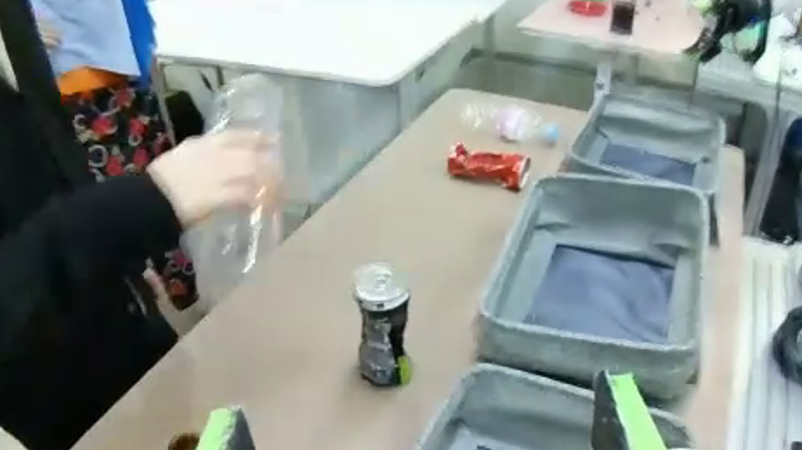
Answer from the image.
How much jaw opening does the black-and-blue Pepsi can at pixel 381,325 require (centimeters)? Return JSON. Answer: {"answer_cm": 4.1}
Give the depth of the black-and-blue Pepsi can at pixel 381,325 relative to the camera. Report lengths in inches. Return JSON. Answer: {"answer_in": 22.9}
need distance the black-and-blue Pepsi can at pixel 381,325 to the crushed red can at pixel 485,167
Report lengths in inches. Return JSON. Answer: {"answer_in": 16.9}
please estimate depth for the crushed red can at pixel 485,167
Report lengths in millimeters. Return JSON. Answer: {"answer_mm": 939}
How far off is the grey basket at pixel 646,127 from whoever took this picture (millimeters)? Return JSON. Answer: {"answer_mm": 1024}
